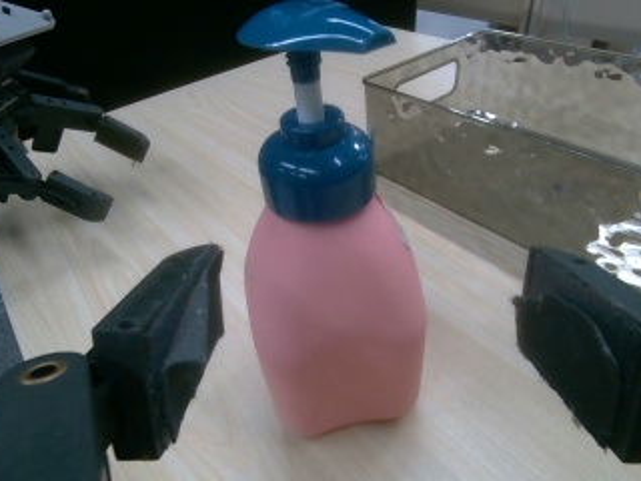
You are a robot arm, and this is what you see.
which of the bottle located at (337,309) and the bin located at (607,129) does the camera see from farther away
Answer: The bin
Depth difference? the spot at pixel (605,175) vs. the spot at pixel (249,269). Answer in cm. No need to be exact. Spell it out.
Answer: Five centimetres
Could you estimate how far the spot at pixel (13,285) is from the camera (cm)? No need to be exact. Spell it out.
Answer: Thirty centimetres
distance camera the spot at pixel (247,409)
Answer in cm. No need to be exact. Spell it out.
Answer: Twenty-one centimetres
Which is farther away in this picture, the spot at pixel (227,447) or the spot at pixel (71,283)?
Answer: The spot at pixel (71,283)
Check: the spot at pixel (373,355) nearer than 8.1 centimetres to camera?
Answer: Nope
